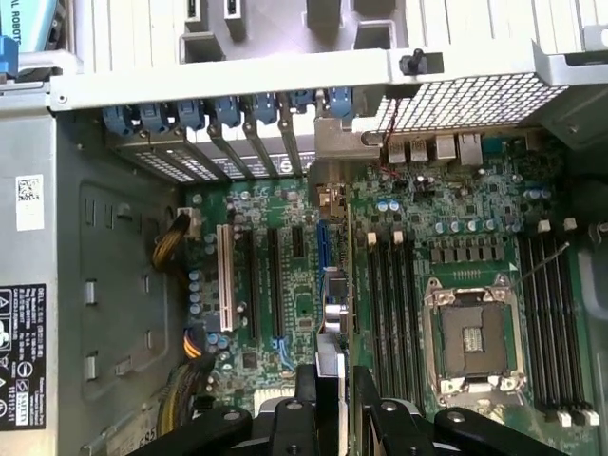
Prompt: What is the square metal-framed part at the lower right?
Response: A CPU socket

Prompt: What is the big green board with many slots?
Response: A computer motherboard

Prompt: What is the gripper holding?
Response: The gripper is holding a thin card seen edge-on.

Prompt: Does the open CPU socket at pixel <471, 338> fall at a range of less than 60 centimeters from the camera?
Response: yes

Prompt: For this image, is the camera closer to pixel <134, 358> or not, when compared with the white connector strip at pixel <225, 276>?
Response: yes

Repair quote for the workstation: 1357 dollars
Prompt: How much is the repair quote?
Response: The repair quote is 1357 dollars.

